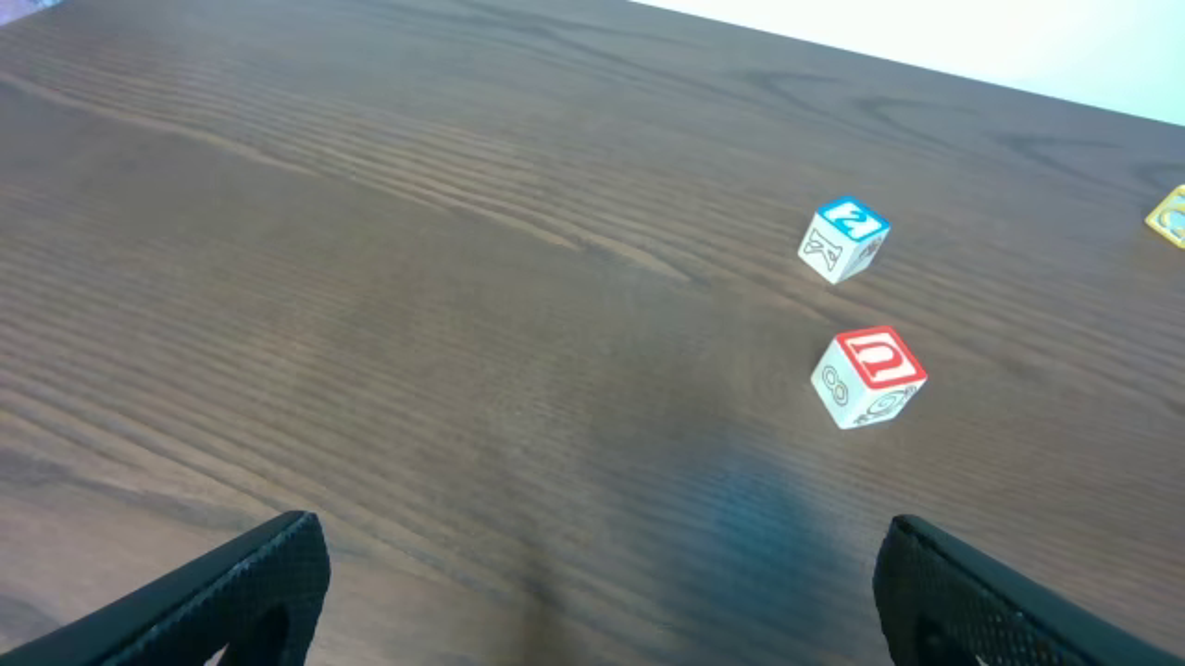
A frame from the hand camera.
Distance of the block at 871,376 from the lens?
Roughly 24.5 cm from the viewpoint.

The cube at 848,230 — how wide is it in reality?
Roughly 4.0 cm.

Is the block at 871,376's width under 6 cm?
yes

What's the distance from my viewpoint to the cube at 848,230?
The depth is 30.7 cm.

